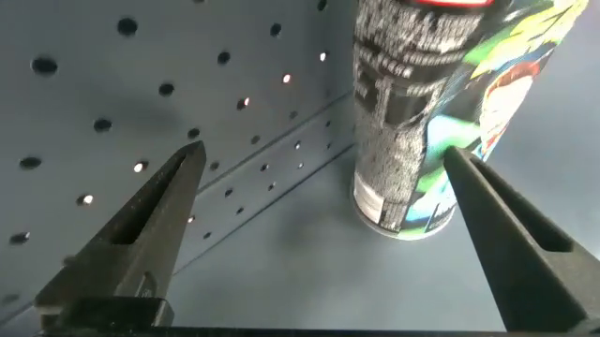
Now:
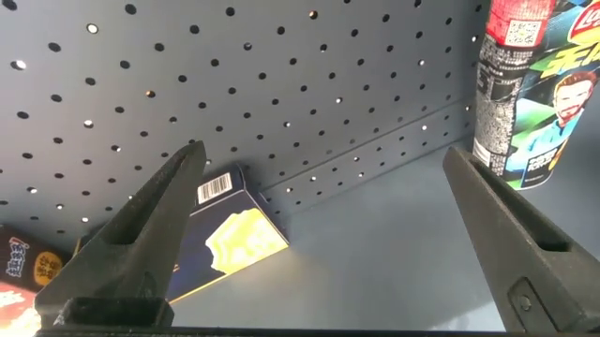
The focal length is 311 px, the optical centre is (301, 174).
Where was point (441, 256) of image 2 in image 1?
out of view
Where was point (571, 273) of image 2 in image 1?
on the gripper
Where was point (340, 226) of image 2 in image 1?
out of view
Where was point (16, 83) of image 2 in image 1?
out of view
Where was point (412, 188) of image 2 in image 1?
[294, 252]
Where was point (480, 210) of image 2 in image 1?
on the gripper
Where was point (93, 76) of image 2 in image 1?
out of view
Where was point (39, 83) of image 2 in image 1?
out of view
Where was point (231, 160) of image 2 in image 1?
out of view
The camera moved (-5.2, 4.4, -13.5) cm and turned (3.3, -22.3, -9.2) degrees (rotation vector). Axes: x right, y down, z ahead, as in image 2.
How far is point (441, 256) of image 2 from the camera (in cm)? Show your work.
Match in image 1: out of view, so can't triangulate
Estimated depth ≈ 25.1 cm
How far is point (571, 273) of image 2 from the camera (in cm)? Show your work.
Match in image 1: it moves with the camera, so can't triangulate
Estimated depth ≈ 6.7 cm
